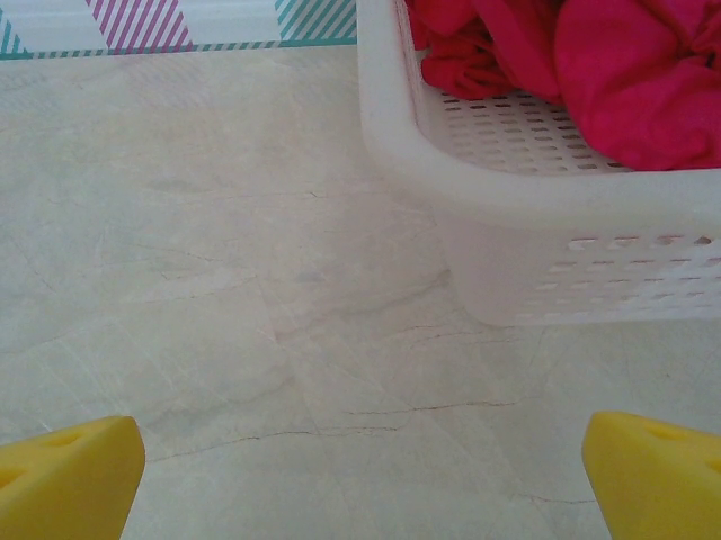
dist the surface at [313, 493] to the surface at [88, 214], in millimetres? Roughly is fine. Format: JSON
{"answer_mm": 207}
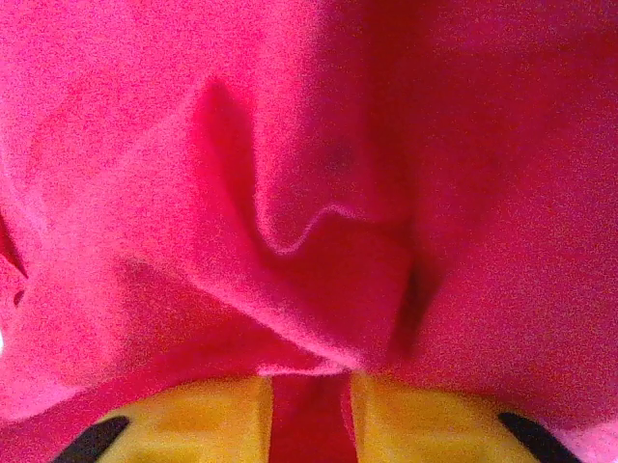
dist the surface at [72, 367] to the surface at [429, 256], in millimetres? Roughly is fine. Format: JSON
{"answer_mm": 100}
